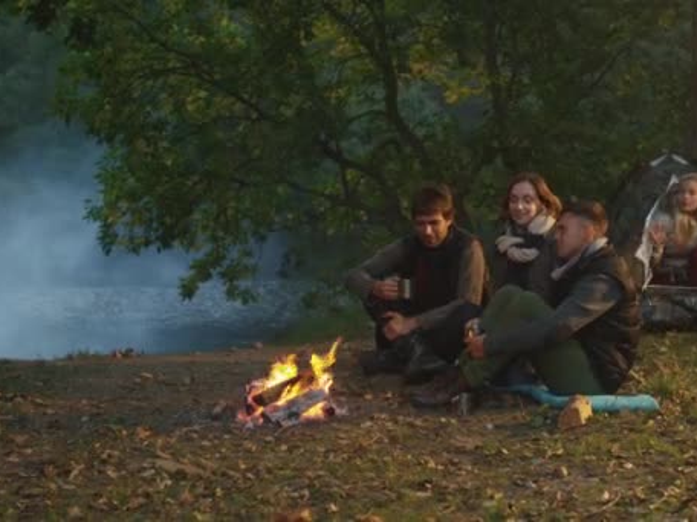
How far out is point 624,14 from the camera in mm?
18880

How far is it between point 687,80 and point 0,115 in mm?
43288

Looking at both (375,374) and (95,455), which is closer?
(95,455)

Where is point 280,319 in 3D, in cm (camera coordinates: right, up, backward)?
(-168, -145, -3864)

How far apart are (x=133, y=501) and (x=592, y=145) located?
11759mm

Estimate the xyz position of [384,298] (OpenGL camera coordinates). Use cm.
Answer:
(24, -25, -1049)

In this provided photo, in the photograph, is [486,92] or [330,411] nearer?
[330,411]

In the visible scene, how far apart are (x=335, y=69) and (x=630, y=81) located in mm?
3739

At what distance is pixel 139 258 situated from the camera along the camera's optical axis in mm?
51833

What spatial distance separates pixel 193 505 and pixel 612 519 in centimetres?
191

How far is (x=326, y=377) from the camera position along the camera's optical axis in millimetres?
9224

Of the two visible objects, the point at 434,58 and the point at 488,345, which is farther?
the point at 434,58

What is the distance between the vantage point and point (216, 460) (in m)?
8.11

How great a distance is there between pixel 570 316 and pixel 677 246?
4.73 m

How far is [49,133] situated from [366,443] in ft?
171

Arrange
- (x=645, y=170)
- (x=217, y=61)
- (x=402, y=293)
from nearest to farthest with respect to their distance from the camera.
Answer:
1. (x=402, y=293)
2. (x=645, y=170)
3. (x=217, y=61)

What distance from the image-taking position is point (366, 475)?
25.2 ft

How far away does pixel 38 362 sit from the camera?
1235 cm

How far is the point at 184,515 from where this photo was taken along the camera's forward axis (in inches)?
277

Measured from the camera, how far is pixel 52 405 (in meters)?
10.1

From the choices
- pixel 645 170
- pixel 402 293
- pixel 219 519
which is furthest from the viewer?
pixel 645 170

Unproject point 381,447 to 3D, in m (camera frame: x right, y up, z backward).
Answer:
(0.18, -1.00, -8.35)

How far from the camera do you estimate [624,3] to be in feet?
61.6
